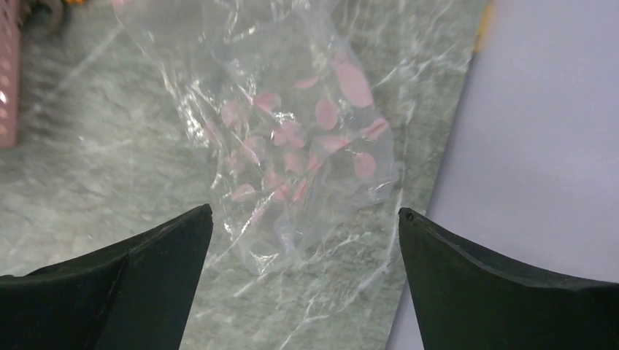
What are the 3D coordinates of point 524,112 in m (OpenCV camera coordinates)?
(0.256, -0.074, 0.384)

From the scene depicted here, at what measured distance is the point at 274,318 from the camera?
35.3 centimetres

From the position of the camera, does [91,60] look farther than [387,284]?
No

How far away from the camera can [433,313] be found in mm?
106

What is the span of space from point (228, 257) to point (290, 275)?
0.072 m

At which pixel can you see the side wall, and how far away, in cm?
(540, 146), 38.8 cm

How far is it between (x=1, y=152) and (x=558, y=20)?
2.072ft

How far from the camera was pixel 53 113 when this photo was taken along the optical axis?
0.312 m

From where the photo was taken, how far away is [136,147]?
1.073 feet

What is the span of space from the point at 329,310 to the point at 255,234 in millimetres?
124

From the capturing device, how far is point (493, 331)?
0.226 feet

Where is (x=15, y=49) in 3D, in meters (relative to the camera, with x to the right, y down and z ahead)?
(-0.281, -0.116, 0.295)

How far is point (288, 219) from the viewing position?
0.358 m

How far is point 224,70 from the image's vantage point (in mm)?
346

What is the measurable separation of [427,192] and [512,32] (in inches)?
8.93

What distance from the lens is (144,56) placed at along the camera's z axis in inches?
12.99

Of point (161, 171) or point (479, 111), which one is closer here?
point (161, 171)
